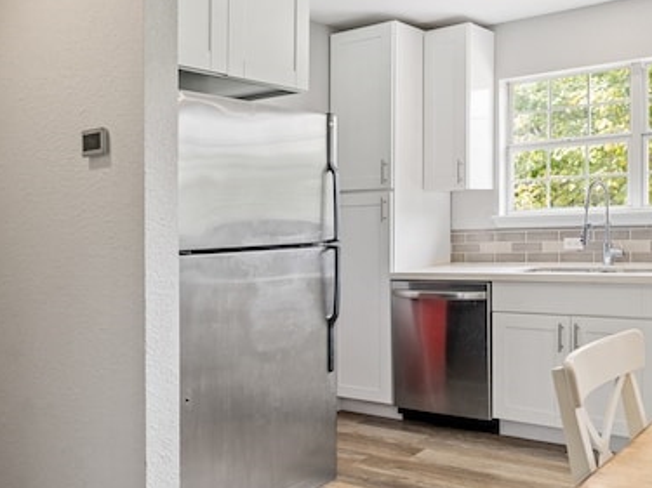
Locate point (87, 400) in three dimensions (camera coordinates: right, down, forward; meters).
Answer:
(-0.76, 0.50, 2.33)

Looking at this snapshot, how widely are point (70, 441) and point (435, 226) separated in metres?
2.76

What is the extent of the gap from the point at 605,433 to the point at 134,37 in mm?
1688

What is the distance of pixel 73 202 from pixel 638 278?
2.48m

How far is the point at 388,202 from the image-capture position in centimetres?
422

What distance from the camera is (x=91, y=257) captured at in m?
2.32

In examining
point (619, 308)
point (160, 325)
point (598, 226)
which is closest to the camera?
point (160, 325)

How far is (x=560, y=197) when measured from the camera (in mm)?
4325

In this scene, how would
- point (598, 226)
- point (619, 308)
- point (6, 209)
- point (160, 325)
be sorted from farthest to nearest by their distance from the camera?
point (598, 226) > point (619, 308) > point (6, 209) > point (160, 325)

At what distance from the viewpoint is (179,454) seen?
93.3 inches

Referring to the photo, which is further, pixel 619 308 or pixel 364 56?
pixel 364 56

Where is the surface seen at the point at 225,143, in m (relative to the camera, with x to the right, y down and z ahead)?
(-0.36, -0.36, 2.58)

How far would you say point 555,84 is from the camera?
4.35 m

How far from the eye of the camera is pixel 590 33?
13.6 ft

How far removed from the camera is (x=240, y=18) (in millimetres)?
3130

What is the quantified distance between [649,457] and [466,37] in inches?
140

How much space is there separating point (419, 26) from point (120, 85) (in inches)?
108

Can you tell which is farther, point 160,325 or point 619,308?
point 619,308

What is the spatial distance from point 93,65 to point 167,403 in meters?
1.09

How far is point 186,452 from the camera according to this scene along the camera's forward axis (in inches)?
95.7

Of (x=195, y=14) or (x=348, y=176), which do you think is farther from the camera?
(x=348, y=176)

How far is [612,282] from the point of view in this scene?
11.2 feet

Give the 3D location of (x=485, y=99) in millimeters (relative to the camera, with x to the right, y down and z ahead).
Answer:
(989, -890, 4436)
